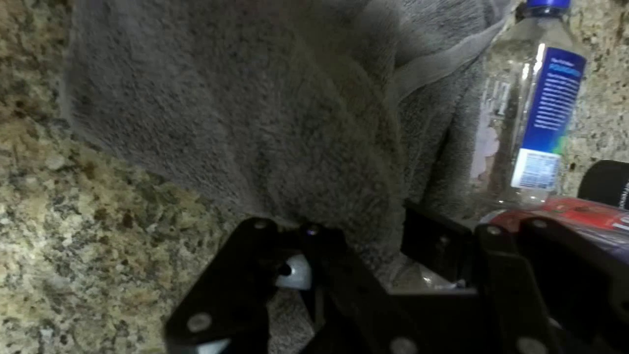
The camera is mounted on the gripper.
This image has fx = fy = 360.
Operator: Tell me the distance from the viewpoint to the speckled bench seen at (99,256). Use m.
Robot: 0.234m
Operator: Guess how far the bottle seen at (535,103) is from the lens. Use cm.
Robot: 26.8cm
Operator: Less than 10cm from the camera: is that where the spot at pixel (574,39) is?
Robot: No
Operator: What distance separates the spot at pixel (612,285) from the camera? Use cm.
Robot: 9.6cm
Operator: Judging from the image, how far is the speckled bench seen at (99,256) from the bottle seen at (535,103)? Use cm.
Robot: 32.4cm
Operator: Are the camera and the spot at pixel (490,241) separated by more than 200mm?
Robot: No
